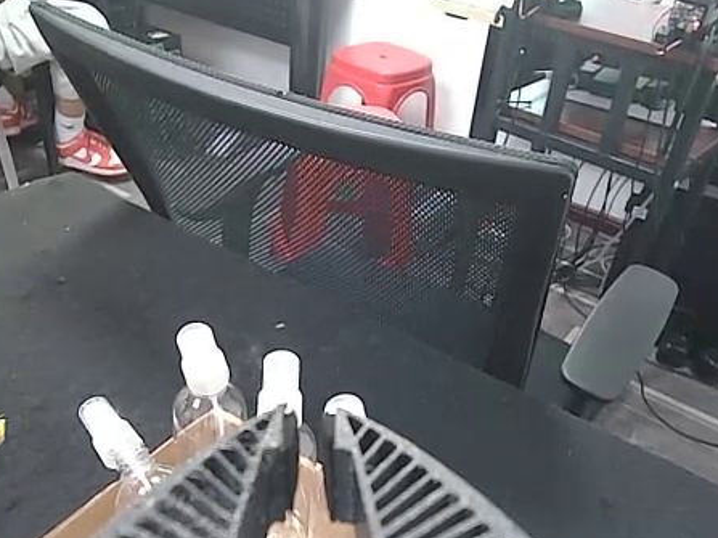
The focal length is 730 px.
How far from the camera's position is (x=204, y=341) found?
1.045 feet

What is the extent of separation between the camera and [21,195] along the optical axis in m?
0.703

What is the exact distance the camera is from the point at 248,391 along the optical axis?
0.510m

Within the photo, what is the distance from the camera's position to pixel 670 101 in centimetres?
106.6

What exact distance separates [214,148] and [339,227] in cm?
10.8

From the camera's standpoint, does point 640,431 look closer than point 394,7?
Yes

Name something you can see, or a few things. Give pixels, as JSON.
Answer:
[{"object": "mesh chair", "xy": [334, 206]}]

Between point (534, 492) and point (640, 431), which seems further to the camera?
point (640, 431)

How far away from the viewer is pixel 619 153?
3.629 feet

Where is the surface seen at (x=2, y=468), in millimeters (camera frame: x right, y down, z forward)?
(-221, 124, 447)

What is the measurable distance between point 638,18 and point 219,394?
3.367 ft

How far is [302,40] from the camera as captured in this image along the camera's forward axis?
2.071m

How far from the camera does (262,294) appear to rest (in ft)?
1.968

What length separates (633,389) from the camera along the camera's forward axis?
4.680ft

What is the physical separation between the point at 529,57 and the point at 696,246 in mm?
544

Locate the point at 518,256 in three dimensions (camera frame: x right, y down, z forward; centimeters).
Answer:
(10.2, -0.8, 46.6)

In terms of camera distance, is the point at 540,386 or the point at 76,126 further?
the point at 76,126

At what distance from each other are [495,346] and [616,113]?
2.251 feet
